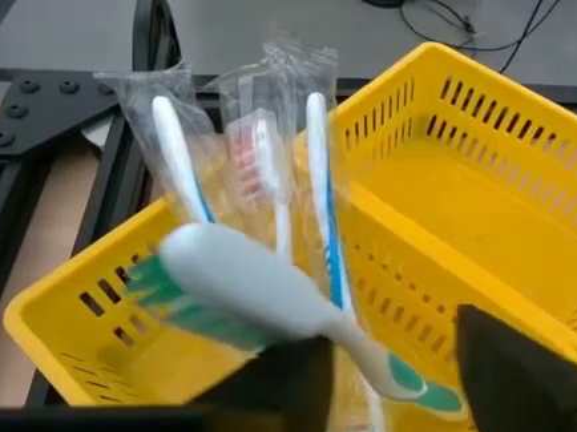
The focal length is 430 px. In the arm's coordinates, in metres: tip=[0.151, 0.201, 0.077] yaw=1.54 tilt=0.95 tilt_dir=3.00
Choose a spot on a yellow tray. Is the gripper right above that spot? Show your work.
Yellow tray: at (512, 214)
Going straight down, the gripper lands at: (348, 402)
Gap right in the picture ≈ 0.091 m
Gap up in the picture ≈ 0.104 m
Picture right, in the arm's axes = (cos(yaw), sin(yaw)) = (cos(1.54), sin(1.54)) = (0.031, 1.000)
Picture up, in the arm's axes = (-sin(yaw), cos(yaw)) = (-1.000, 0.031)
Move = gap right × picture right + gap up × picture up = 0.091 × (0.031, 1.000) + 0.104 × (-1.000, 0.031) = (-0.101, 0.094) m
Target = tip + move = (0.151, 0.201) + (-0.101, 0.094) = (0.050, 0.295) m
Distance to move = √((-0.101)² + 0.094²) = 0.138 m
Lined up (within 0.02 m)? 0.138 ≥ 0.02, so no
